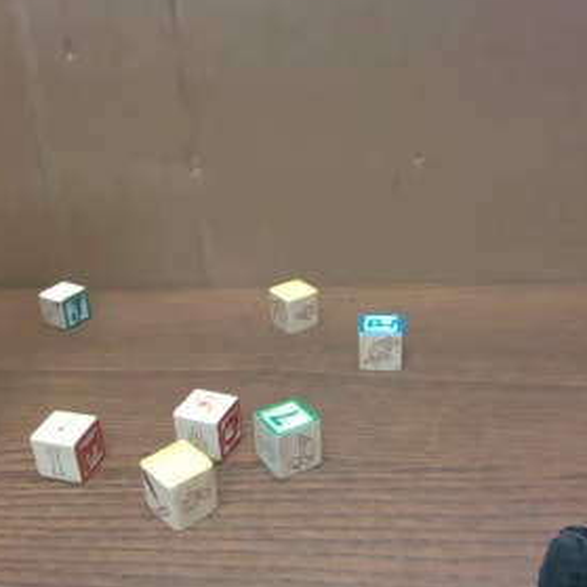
Scanning the photo from right to left, which object comes up first: the green-faced cube at (287,419) or the plain wooden cube at (177,468)? Answer: The green-faced cube
Which piece, right or left, would the plain wooden cube at (177,468) land in if the picture were sliced top to bottom at a point between the plain wooden cube at (177,468) and the green-faced cube at (287,419)? Answer: Left
